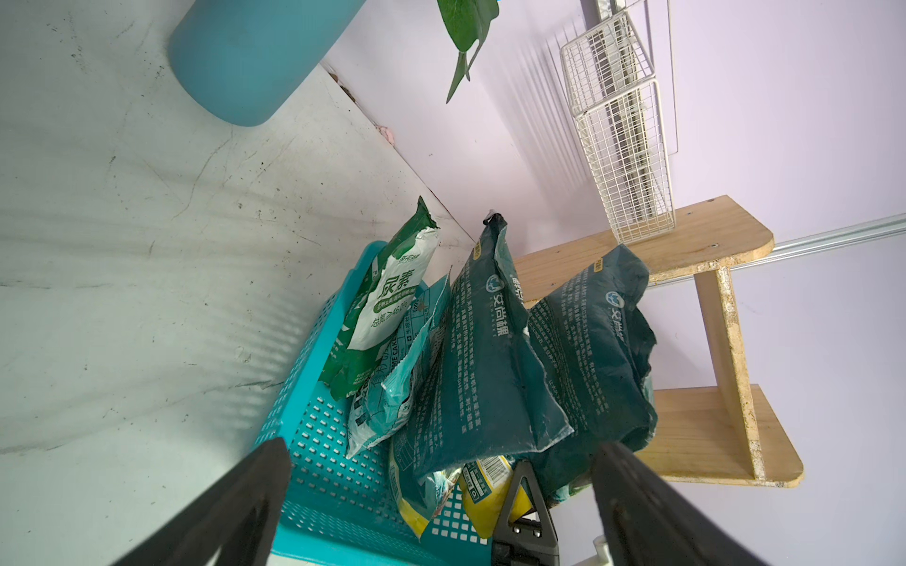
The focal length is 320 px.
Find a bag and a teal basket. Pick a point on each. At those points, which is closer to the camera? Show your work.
Bag: at (385, 295), depth: about 28.0 cm
Teal basket: at (331, 490), depth: about 34.3 cm
Depths: 28.0 < 34.3
Answer: bag
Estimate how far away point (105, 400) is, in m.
0.226
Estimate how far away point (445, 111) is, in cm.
54.2
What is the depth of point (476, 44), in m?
0.233
